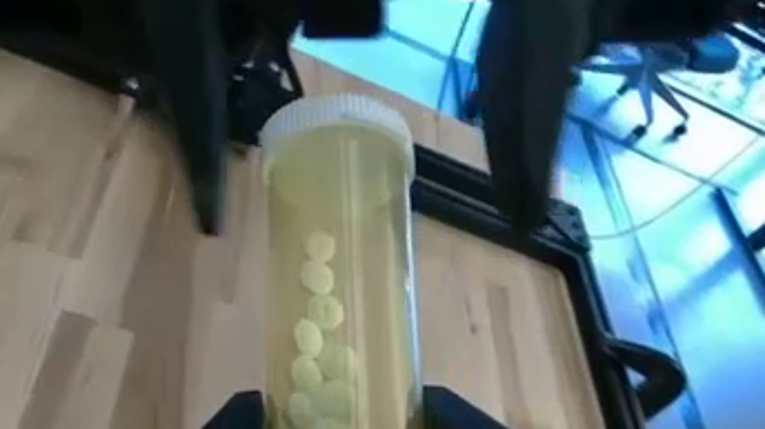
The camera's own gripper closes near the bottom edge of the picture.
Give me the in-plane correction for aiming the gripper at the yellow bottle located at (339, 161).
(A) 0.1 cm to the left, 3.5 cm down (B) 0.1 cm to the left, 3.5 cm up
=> (B)
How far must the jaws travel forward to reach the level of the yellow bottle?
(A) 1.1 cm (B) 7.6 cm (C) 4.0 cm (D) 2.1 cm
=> (D)
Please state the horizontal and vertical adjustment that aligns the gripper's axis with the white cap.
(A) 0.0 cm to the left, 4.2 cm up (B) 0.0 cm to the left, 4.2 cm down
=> (A)
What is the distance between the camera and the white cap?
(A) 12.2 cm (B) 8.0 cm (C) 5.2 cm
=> (A)
